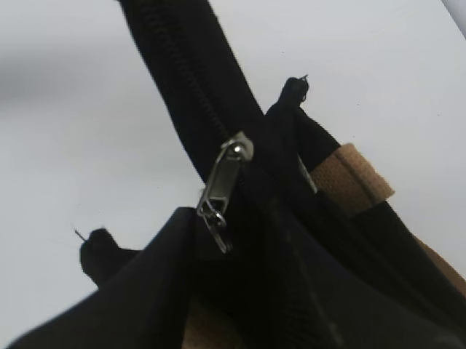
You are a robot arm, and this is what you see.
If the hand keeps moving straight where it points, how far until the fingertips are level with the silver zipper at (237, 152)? Roughly 0.006 meters.
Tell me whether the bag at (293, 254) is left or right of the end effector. Right.
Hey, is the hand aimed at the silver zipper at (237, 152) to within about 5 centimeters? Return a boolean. True
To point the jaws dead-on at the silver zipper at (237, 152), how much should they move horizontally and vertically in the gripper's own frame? Right: 0.002 meters, up: 0.028 meters.
